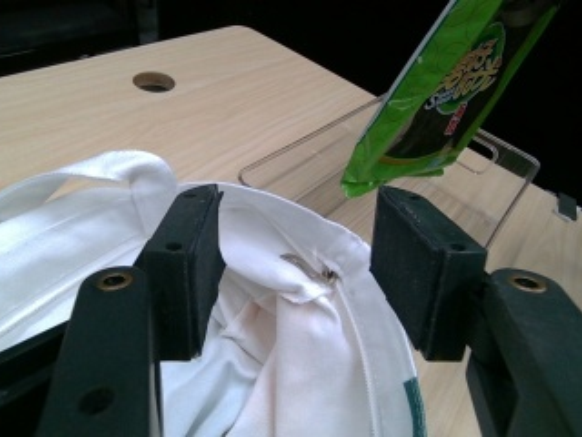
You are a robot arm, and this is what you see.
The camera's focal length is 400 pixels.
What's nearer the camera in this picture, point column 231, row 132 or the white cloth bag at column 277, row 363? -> the white cloth bag at column 277, row 363
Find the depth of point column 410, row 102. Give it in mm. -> 190 mm
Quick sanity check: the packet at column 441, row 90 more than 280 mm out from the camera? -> no
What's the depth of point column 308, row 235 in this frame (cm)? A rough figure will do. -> 22 cm
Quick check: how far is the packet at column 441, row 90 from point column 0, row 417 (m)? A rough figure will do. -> 0.21 m
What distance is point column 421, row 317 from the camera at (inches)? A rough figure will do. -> 3 in
